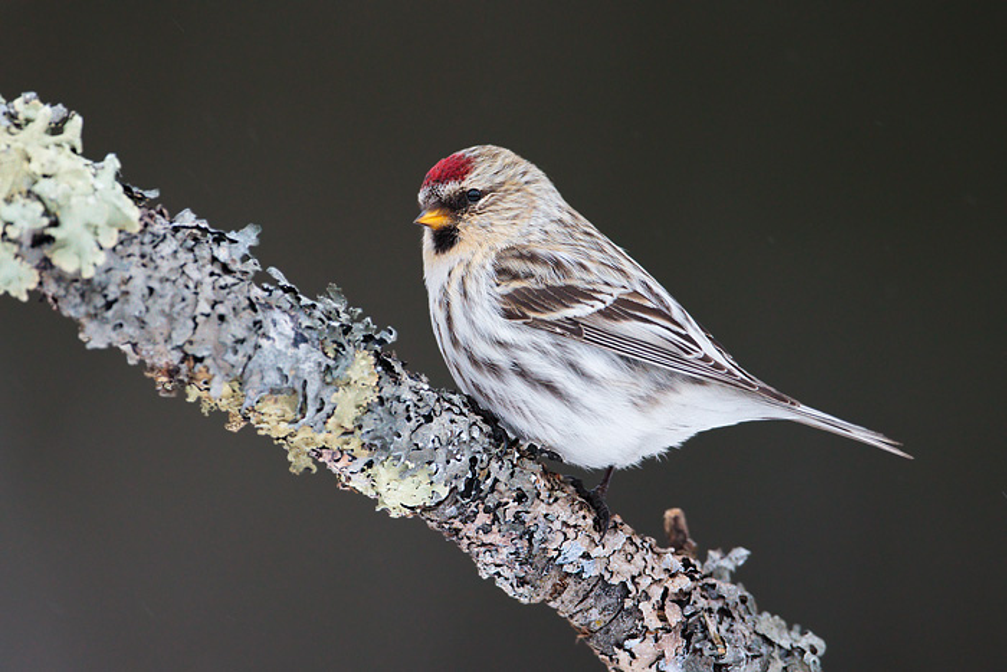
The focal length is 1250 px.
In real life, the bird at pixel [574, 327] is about 4.8 inches long.
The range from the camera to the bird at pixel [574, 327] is 10.8 inches.
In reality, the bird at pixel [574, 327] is 1.8 inches wide.
